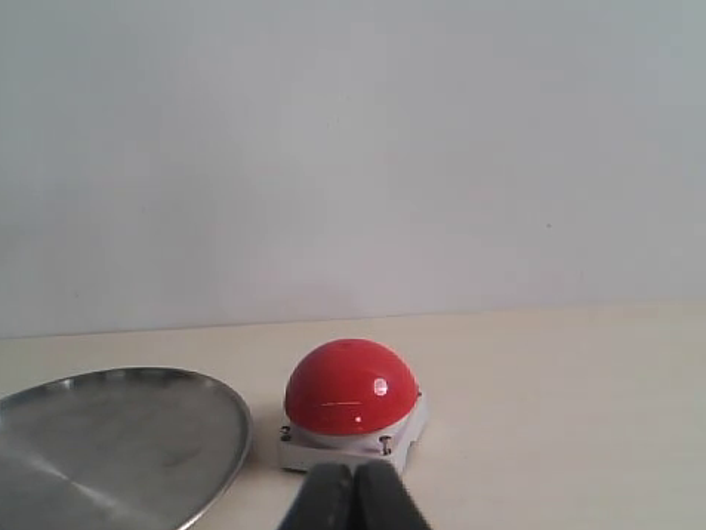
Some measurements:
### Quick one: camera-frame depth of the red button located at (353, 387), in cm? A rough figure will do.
47

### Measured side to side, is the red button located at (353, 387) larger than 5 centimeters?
yep

